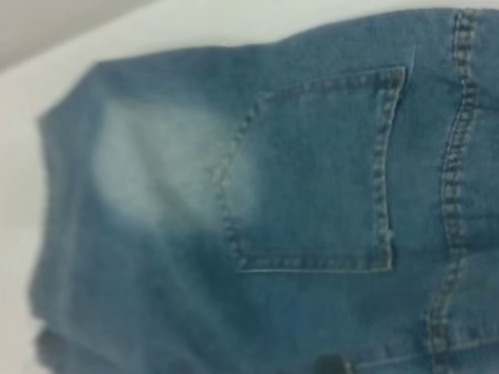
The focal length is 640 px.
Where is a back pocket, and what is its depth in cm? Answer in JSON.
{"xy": [300, 178], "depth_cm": 38.3}
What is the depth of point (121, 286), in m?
0.464
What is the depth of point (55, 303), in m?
0.516
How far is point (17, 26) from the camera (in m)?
0.700
